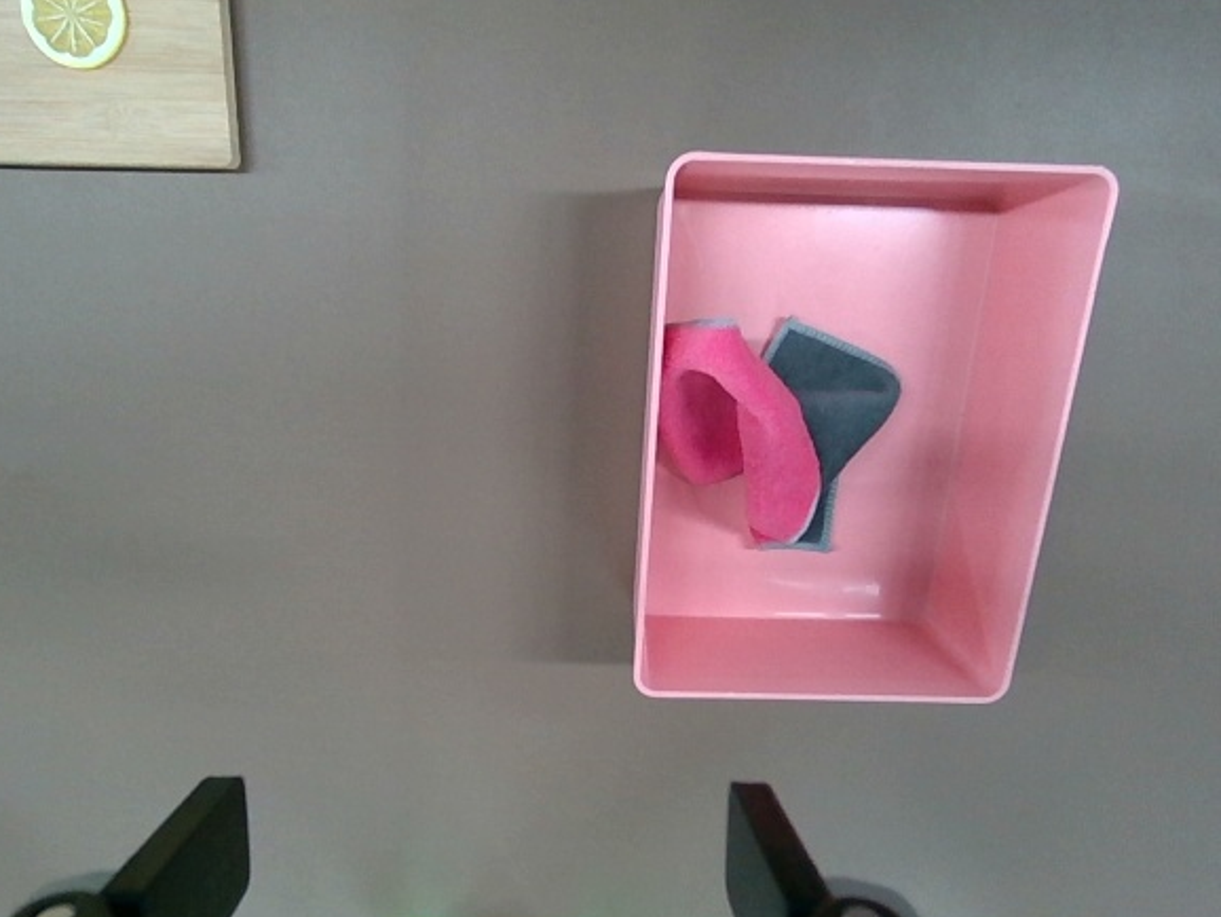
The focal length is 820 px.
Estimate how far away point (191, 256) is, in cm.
53.6
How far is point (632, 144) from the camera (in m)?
0.516
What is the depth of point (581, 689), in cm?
62.9
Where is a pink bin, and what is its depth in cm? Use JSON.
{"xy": [955, 269], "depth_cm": 53.7}
